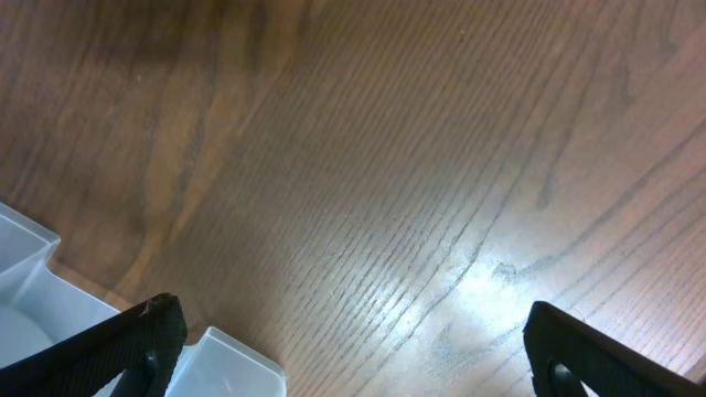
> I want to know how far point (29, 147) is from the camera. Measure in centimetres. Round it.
20 centimetres
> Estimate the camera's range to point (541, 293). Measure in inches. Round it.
10 inches
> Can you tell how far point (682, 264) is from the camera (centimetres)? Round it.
24 centimetres
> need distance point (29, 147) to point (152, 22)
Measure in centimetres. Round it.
10 centimetres
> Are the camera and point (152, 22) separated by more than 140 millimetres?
yes
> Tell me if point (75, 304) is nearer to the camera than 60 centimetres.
yes
